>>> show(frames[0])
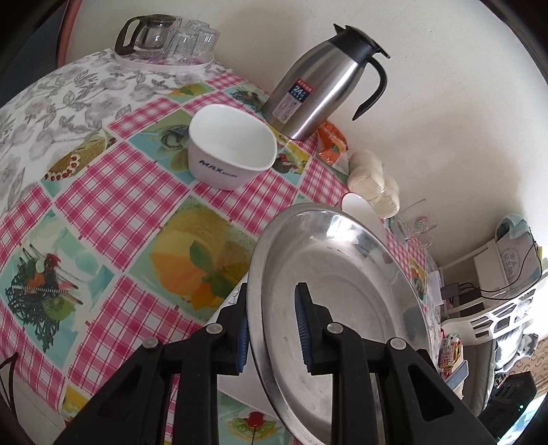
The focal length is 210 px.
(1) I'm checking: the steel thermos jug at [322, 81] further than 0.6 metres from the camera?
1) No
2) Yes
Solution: 1
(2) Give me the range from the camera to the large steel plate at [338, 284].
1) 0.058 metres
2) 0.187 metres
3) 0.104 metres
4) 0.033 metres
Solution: 2
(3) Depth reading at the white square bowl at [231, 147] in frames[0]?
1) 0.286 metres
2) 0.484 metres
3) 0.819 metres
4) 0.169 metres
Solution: 1
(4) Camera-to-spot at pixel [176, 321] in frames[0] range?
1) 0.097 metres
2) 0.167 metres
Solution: 2
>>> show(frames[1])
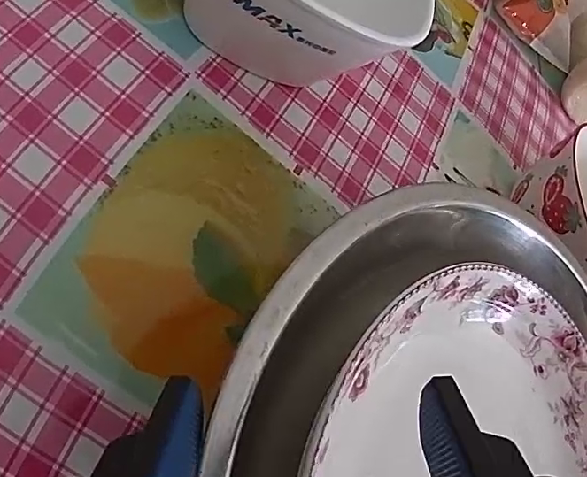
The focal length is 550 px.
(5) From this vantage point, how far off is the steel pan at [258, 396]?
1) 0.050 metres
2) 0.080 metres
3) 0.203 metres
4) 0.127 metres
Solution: 4
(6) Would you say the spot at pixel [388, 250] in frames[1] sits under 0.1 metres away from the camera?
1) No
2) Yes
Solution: 1
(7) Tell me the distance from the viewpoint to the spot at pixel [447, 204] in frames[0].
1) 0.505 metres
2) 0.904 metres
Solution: 1
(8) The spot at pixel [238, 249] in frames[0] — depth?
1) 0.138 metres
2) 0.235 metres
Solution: 2
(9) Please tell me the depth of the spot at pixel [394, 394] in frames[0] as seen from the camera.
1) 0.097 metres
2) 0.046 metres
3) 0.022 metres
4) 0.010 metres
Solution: 2
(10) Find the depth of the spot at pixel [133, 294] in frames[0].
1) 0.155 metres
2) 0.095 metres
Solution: 1
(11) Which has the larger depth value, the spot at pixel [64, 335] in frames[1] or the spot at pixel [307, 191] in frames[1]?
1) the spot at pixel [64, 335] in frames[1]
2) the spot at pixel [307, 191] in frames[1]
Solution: 2
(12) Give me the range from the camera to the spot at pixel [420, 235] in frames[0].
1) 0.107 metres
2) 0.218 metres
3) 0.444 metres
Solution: 3
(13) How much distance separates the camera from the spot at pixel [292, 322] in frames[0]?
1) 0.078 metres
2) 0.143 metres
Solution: 2
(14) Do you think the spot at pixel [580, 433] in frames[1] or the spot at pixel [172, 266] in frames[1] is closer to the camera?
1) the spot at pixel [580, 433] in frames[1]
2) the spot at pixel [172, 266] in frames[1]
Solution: 2
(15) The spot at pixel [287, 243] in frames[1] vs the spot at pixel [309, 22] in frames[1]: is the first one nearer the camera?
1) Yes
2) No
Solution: 2
